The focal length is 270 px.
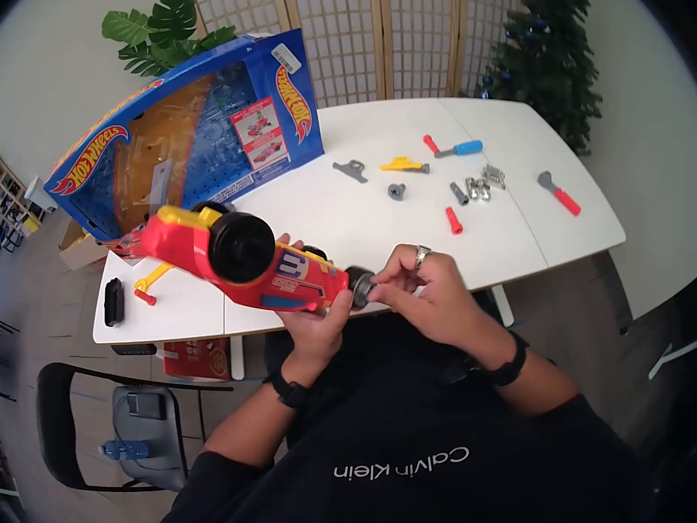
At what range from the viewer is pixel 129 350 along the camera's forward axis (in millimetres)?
411

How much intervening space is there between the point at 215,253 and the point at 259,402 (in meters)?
0.245

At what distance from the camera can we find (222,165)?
1.677ft

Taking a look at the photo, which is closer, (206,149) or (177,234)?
(177,234)

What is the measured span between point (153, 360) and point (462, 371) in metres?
1.452

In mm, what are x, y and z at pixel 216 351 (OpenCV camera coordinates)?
(-547, 380, 980)

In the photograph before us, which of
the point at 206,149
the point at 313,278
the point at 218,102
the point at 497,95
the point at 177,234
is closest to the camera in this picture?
the point at 177,234

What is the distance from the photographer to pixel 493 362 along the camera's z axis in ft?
0.811

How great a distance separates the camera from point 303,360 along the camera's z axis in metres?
0.305

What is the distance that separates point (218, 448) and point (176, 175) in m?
0.518

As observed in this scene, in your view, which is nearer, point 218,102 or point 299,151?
point 218,102

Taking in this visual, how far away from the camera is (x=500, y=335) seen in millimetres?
248

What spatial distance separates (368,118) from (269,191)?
1.107ft

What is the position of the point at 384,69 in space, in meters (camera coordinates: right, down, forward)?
(0.195, -0.941, 1.062)

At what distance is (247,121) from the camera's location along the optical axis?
1.320ft

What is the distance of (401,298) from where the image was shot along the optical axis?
25.0cm

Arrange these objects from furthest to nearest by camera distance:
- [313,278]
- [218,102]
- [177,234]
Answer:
[218,102] → [313,278] → [177,234]

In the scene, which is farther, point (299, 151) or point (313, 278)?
point (299, 151)

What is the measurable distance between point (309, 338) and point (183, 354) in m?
0.786

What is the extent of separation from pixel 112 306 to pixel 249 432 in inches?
17.08

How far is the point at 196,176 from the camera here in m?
0.496

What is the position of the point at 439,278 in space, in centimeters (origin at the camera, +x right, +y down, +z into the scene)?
(8.4, 1.6, 23.9)

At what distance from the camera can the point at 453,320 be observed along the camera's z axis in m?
0.245
